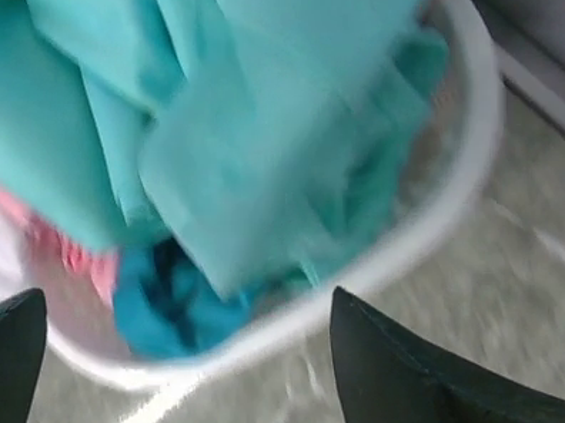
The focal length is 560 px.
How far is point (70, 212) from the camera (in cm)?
21.4
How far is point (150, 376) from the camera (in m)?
0.256
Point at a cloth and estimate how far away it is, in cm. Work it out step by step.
Location: (170, 315)
Edges: (119, 274), (224, 339)
Span in pixels = √((224 - 119)² + (339 - 274)²) = 123 px
True span ≈ 5.8 cm
Distance from the camera = focal length · true span / span in pixels = 560 · 5.8 / 123 = 26.4 cm
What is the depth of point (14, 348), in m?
0.124
